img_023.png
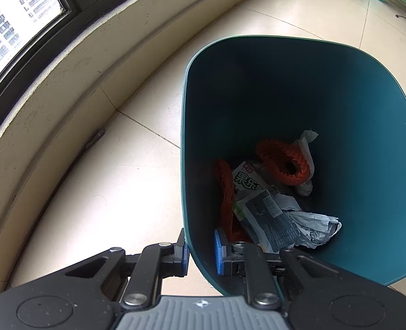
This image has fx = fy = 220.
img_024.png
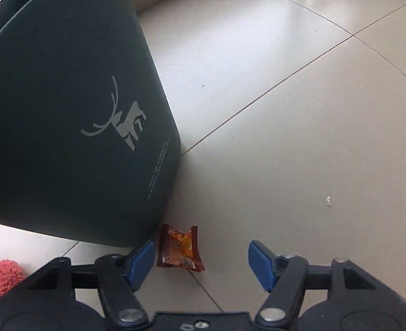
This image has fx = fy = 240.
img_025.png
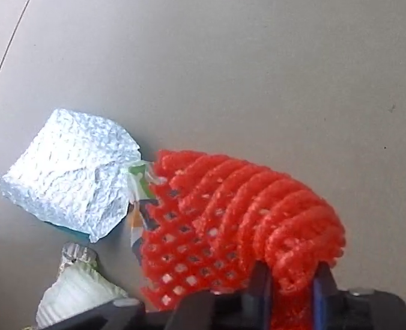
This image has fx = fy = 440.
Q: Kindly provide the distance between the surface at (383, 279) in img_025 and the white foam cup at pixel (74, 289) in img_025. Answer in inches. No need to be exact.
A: Approx. 8 inches
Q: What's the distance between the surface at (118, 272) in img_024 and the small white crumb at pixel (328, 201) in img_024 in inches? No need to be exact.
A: Approx. 11 inches
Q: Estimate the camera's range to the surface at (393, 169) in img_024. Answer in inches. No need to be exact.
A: Approx. 12 inches
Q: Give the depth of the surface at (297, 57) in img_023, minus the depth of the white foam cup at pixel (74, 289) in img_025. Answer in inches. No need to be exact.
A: -3 inches
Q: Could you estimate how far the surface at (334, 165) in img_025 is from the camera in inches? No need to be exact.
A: Approx. 11 inches
